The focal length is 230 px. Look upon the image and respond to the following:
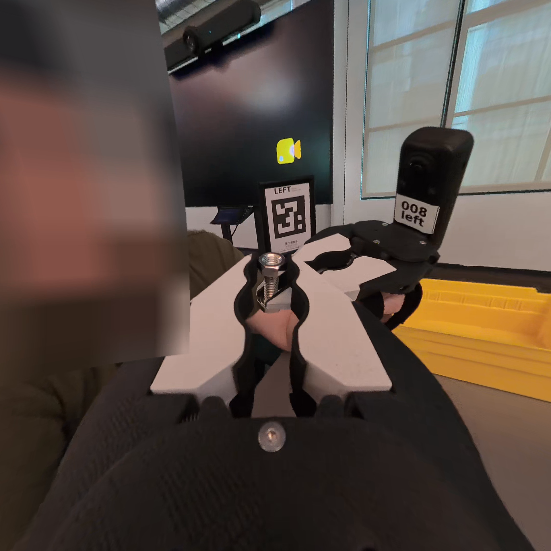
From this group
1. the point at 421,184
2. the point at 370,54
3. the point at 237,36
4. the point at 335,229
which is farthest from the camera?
the point at 370,54

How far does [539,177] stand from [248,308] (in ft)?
10.19

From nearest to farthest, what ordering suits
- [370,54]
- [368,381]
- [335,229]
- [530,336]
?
[368,381] → [335,229] → [530,336] → [370,54]

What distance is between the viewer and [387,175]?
2561mm

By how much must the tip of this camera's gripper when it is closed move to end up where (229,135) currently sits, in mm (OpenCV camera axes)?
(-324, -972, 1472)

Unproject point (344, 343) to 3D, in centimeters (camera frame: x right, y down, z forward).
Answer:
(2.3, 2.2, 7.6)

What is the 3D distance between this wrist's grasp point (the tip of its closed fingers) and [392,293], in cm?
9.1

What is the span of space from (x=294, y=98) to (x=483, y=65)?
1893mm

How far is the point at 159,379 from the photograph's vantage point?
0.07 metres

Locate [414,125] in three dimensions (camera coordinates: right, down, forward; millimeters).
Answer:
(1388, -1499, 2307)

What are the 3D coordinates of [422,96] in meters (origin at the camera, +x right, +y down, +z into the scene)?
(1.391, -1.693, 2.191)

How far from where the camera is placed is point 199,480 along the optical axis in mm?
44

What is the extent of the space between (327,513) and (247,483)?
1.5cm

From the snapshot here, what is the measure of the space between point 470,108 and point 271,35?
76.52 inches

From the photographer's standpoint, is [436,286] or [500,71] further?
[500,71]

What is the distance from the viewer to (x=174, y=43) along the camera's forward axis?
146.7cm

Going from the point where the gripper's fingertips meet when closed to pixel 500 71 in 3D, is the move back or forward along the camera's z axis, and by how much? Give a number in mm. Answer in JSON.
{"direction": "forward", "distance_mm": 1748}

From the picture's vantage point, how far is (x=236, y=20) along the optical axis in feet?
4.07

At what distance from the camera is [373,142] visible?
2.51 meters

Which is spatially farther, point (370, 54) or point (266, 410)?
point (370, 54)

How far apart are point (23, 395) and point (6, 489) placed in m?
0.07

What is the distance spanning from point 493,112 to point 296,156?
77.24 inches

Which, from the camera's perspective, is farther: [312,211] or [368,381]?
[312,211]

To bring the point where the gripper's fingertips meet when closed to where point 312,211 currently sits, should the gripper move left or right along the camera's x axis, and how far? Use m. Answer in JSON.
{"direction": "right", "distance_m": 0.160}

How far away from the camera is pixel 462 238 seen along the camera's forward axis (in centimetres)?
235.8

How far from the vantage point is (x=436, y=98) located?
7.033 ft

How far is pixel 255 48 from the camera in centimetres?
132.6
